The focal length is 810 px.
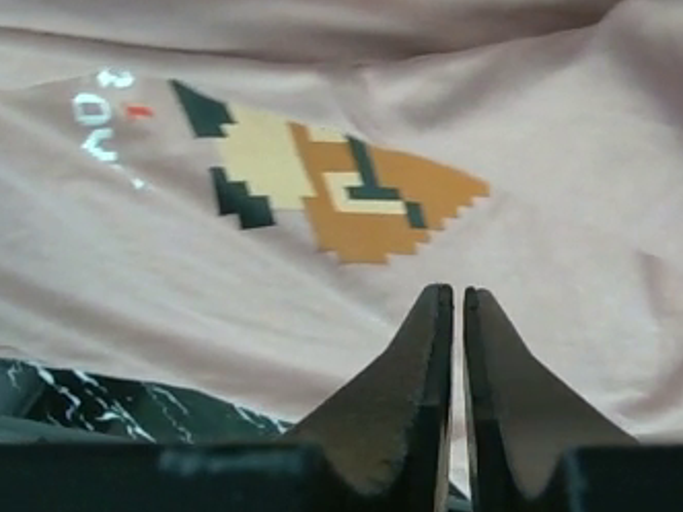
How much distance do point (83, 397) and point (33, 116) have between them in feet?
0.843

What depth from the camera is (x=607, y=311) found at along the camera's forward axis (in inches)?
11.85

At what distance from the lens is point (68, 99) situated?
31.6 cm

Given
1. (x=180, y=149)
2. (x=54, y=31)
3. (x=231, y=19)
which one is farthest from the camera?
(x=180, y=149)

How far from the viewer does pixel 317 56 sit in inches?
9.33

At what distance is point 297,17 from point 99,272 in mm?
217

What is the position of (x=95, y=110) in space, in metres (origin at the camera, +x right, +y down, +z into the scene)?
(-0.091, -0.056, 0.317)

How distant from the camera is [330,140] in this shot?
0.287 m

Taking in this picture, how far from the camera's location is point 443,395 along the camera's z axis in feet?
0.311

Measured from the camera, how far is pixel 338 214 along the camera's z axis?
0.314 m

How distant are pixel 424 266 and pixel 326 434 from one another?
0.778 feet

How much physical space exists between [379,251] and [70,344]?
0.730 ft

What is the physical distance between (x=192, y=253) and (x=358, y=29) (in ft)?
0.550

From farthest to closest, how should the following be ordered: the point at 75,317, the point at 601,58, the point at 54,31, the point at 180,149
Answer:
1. the point at 75,317
2. the point at 180,149
3. the point at 54,31
4. the point at 601,58

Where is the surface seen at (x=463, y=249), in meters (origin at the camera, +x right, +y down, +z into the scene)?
(0.047, -0.002, 0.304)

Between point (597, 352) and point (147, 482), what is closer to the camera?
point (147, 482)

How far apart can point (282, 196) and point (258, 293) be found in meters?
0.070

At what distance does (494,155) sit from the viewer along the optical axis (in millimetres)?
215

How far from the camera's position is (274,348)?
0.408m

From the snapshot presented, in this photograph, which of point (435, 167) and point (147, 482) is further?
point (435, 167)

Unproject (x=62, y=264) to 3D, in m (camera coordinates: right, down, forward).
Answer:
(-0.134, 0.003, 0.417)

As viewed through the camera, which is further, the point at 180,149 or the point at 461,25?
the point at 180,149

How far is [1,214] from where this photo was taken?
1.321 ft
